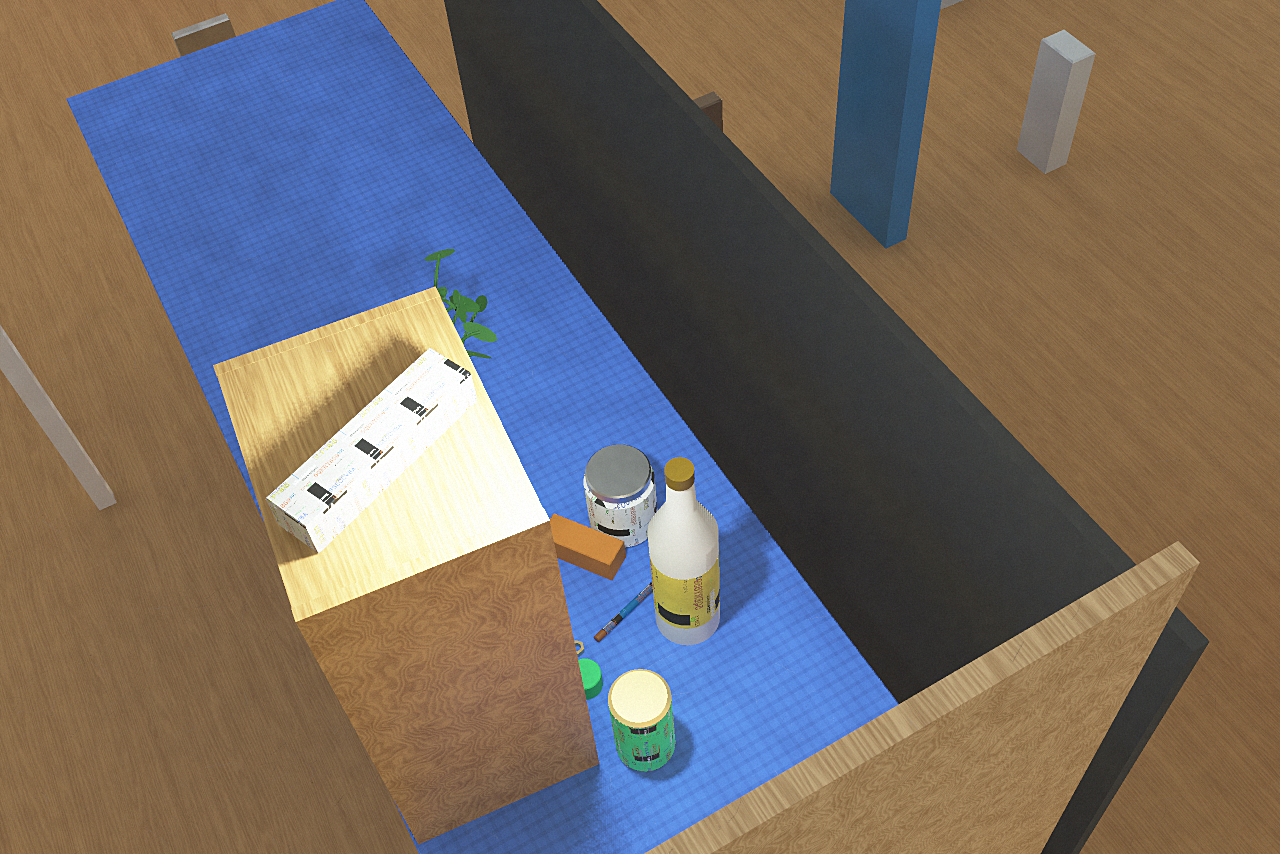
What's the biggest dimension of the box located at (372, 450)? 0.19 m.
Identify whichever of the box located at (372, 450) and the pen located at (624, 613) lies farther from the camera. The pen.
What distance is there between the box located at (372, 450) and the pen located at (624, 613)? 0.56 m.
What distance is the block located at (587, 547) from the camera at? 1.56 m.
